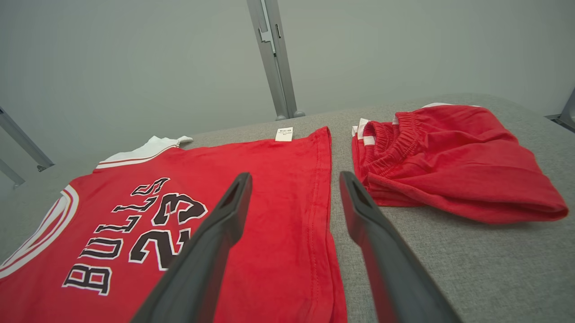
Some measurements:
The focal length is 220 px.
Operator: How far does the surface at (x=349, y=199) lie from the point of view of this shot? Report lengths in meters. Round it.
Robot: 0.09 meters, roughly.
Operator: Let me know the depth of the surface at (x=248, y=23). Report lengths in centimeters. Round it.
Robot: That's 56 centimeters.
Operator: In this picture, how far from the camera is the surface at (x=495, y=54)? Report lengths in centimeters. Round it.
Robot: Somewhere near 56 centimeters.
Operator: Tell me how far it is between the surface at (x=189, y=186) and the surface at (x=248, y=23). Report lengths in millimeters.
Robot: The distance is about 480 millimeters.
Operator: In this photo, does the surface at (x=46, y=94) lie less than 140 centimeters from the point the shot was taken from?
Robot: yes
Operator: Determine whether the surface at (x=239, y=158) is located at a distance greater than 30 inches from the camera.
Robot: no
